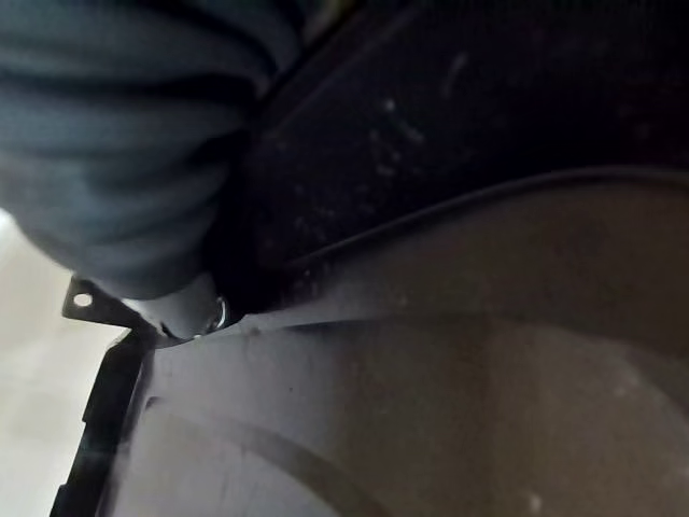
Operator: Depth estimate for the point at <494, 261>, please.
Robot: approx. 6.5 centimeters
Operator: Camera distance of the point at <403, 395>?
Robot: approx. 7.4 centimeters
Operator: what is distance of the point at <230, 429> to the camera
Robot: approx. 12.1 centimeters
